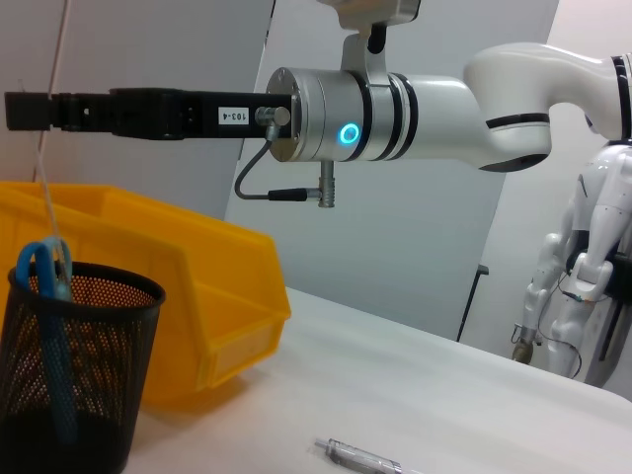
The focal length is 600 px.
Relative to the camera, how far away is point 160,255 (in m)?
0.41

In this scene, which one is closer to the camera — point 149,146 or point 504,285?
point 149,146

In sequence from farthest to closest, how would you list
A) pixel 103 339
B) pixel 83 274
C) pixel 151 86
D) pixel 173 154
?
pixel 173 154, pixel 151 86, pixel 83 274, pixel 103 339

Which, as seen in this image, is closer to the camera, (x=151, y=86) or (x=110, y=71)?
(x=110, y=71)

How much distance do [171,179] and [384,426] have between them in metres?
0.41

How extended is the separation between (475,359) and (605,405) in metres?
0.15

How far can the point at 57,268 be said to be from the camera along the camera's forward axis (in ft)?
1.17

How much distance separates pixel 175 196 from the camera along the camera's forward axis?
766 mm

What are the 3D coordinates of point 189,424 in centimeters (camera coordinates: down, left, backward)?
(13.0, 8.4, -42.3)

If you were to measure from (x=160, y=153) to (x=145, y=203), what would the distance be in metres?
0.16

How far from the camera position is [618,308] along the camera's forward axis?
1.86 meters

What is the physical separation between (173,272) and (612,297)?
178.0cm

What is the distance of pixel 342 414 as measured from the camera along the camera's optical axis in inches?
19.62

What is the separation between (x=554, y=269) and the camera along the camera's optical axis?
2.18 metres

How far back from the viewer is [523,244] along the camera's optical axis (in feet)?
8.46

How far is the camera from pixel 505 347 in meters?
2.62

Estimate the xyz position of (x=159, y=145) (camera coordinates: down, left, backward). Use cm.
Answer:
(-10.8, 17.4, -69.8)

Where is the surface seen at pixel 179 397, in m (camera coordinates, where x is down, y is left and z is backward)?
(0.109, 0.090, -0.417)

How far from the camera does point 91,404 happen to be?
319 millimetres

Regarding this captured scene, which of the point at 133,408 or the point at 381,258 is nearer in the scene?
the point at 133,408

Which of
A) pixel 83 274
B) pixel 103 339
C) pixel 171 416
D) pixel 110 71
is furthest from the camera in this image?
pixel 110 71

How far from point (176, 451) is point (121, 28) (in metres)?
0.40

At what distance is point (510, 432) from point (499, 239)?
2166 mm
